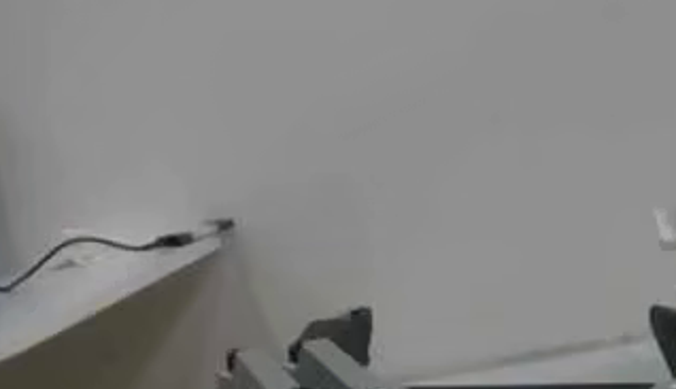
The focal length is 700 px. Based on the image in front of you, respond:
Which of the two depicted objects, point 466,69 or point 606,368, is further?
point 466,69

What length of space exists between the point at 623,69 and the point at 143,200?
0.562 m

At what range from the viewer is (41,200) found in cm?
90.6

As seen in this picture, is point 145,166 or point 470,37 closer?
point 470,37

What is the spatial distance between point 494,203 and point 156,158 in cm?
39.1

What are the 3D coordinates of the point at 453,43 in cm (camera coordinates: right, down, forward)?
(12.3, -16.0, 72.8)

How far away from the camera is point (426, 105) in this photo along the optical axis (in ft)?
2.454

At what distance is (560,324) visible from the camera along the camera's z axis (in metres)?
0.744

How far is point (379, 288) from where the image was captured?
0.797 meters

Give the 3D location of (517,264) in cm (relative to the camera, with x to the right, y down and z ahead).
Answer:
(19.6, 7.7, 74.6)

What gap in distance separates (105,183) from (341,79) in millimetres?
310

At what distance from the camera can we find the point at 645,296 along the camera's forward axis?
0.711 meters

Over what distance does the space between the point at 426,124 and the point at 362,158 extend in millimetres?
81

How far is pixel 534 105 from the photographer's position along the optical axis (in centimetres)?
71.3

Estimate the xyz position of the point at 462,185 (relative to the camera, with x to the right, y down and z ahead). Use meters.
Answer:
(0.136, -0.009, 0.750)

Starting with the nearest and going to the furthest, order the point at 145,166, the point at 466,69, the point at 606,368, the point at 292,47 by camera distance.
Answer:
1. the point at 606,368
2. the point at 466,69
3. the point at 292,47
4. the point at 145,166

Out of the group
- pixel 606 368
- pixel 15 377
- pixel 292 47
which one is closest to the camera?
pixel 606 368

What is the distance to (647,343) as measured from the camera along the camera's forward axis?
70.6 cm

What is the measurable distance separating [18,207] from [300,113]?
370 mm

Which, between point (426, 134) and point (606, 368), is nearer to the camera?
point (606, 368)

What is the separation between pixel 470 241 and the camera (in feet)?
2.486

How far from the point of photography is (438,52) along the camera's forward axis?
0.735 m

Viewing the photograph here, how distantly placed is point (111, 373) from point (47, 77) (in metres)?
0.356
